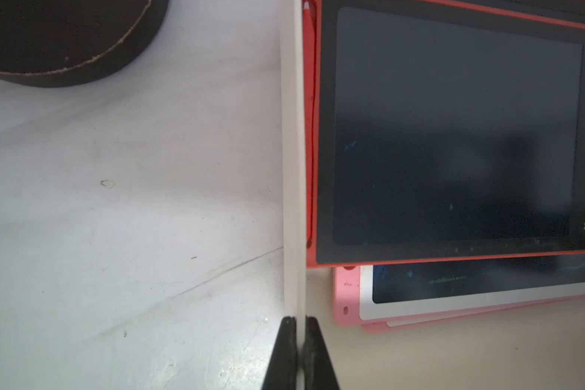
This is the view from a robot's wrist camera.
<question>For the fingers to point straight at the red tablet at pixel (459,113), how much horizontal and vertical travel is needed? Roughly is fine.</question>
<answer>4 inches to the right; 2 inches up</answer>
<question>From this vantage point, how far off is the red tablet at pixel (459,113)? Roughly is fine.</question>
<answer>About 6 inches</answer>
